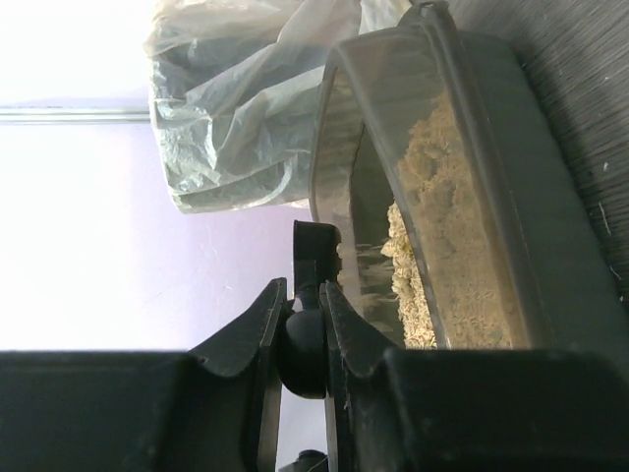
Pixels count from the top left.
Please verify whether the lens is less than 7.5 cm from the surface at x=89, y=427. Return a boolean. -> true
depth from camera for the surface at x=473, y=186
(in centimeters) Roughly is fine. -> 18 cm
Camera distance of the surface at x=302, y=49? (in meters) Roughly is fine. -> 0.42 m
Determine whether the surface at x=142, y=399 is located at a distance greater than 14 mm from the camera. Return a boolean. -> true
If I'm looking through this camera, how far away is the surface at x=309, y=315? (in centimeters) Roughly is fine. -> 11 cm
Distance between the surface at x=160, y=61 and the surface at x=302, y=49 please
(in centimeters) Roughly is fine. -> 15 cm
